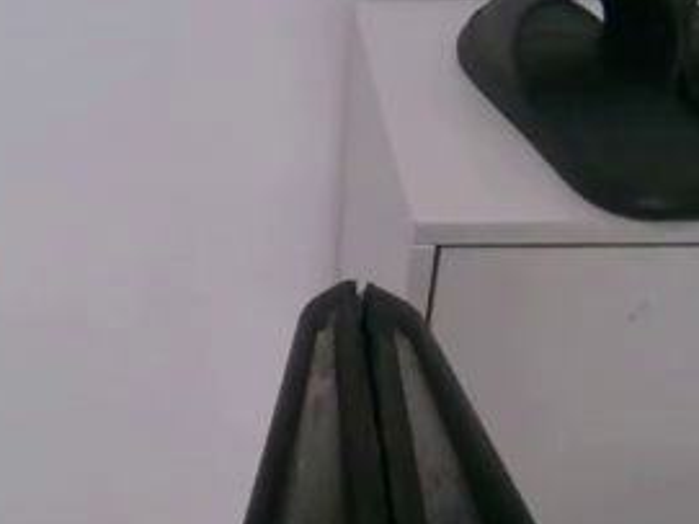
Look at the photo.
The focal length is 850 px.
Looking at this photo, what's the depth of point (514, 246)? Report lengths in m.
0.252 meters.
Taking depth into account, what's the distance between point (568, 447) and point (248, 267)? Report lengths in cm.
26.2 centimeters.
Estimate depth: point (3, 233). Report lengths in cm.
48.7 centimeters.
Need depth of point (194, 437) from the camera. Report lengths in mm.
584 millimeters.
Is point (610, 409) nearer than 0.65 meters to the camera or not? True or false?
True.
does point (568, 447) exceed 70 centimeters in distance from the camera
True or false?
False.
